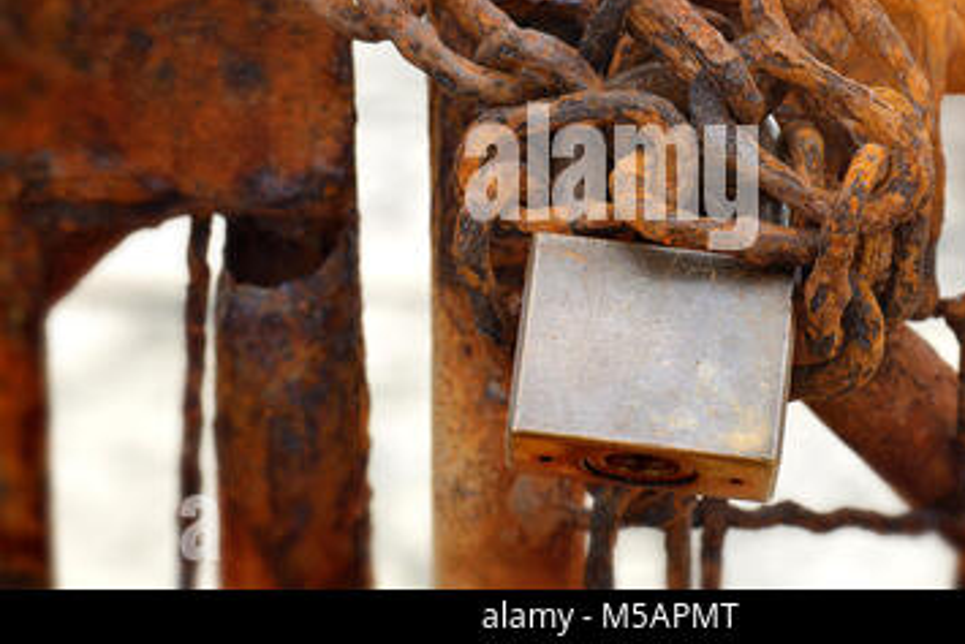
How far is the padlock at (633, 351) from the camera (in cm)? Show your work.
Edge pixels: (515, 353), (789, 391)
Physical size ≈ 5.9 cm
Size in the image = √((789 − 515)² + (391 − 353)²) = 277 px
Focal length ≈ 3320 px
Distance from the camera = focal length × physical size ÷ size in the image = 3320 × 5.9 ÷ 277 = 70.7 cm
